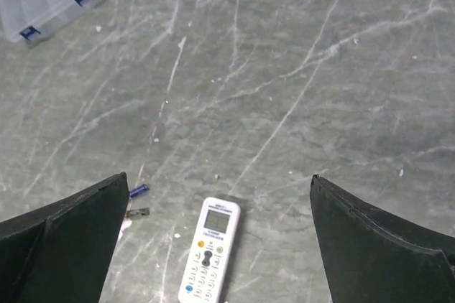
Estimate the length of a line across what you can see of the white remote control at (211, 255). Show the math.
True size ≈ 4.9 cm
Opposite edges: (189, 250), (228, 259)
Size in the image = √((228 − 189)² + (259 − 250)²) = 40 px
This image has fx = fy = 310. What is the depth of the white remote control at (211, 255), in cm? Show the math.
Depth = focal length × true size / size in the image = 310 × 4.9 / 40 = 38.0 cm
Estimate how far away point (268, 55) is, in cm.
45.6
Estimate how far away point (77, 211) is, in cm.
10.1
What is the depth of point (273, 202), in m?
0.40
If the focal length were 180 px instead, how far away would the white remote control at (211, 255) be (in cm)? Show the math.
Depth = focal length × true size / size in the image = 180 × 4.9 / 40 = 22.1 cm
